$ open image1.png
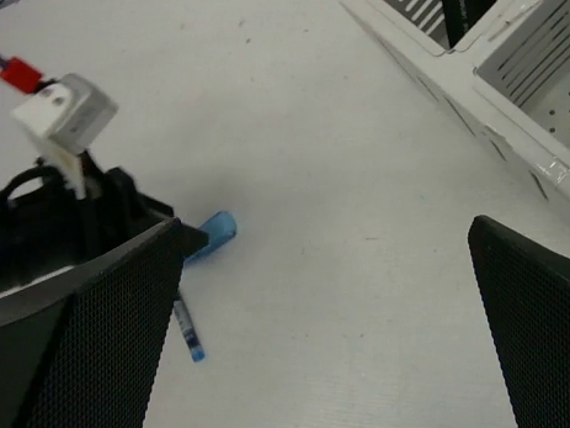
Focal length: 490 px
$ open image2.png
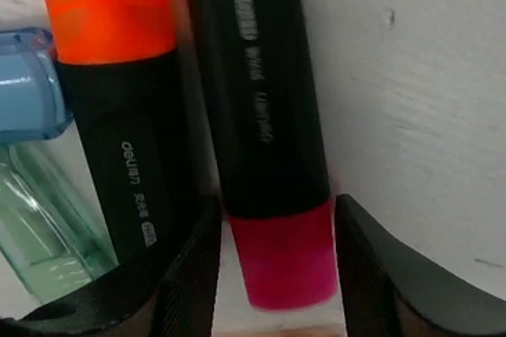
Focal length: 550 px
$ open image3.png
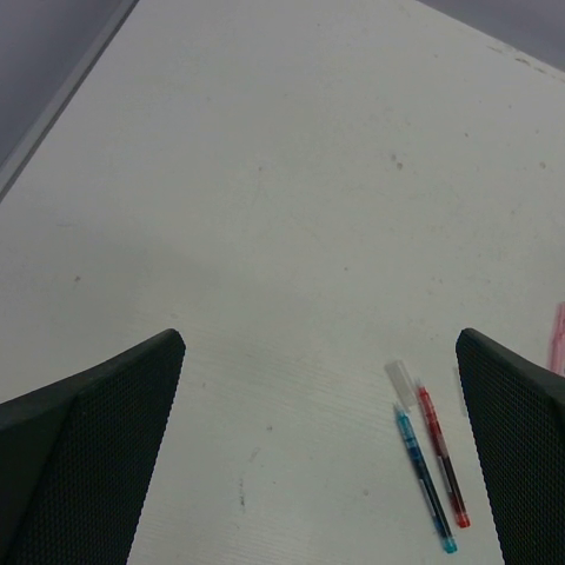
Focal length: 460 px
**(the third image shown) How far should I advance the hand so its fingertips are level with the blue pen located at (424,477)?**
The blue pen located at (424,477): 2 inches.

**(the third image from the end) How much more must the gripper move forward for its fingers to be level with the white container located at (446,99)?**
Roughly 5 inches.

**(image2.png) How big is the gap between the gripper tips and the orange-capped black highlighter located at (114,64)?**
2 inches in a straight line.

